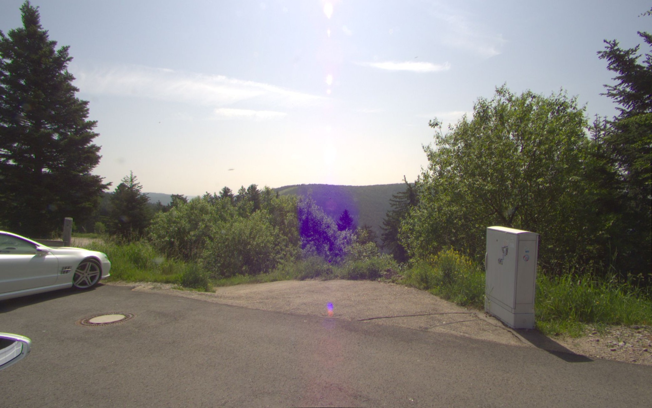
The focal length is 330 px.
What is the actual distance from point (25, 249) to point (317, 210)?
14.2 meters

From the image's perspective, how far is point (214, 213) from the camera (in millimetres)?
24056

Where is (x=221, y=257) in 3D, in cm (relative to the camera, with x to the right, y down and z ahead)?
(-534, 230, 1704)

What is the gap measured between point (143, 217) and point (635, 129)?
103ft

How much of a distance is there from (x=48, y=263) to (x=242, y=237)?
29.5 feet

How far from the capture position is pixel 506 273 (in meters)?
4.82

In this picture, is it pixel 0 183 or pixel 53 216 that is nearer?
pixel 0 183

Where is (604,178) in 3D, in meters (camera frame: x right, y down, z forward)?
(8.74, -0.96, 10.47)

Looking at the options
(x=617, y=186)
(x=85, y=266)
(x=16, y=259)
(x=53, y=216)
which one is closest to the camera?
(x=16, y=259)

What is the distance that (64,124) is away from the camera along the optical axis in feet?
57.7

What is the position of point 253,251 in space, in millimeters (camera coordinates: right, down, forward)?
(-3321, 1788, 15192)

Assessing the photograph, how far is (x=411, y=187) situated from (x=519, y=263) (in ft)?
195

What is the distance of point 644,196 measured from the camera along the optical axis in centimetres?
873

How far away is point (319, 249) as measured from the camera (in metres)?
18.6

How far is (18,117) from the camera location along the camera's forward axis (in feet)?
50.5

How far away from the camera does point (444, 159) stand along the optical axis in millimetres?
12064

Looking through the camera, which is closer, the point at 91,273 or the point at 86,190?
the point at 91,273

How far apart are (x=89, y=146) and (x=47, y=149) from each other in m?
2.17

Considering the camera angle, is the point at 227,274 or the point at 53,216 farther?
the point at 53,216

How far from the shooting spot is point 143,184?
29.6 metres

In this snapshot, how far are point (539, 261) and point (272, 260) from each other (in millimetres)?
12527

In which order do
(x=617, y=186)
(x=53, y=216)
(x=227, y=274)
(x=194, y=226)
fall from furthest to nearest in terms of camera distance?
(x=194, y=226), (x=53, y=216), (x=227, y=274), (x=617, y=186)

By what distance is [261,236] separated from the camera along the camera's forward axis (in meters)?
15.1
